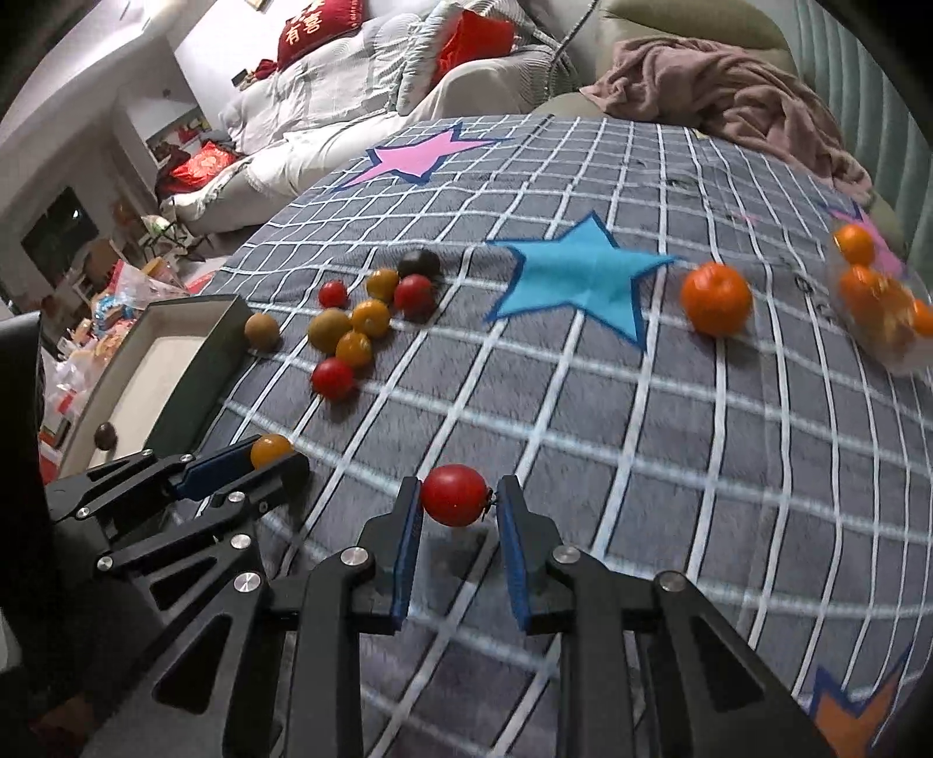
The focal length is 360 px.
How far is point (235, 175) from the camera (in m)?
1.356
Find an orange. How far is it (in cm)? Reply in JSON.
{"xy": [714, 293], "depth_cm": 13.3}
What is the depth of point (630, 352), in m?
0.158
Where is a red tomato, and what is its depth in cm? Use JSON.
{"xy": [455, 493], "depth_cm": 11.2}
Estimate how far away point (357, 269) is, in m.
0.247
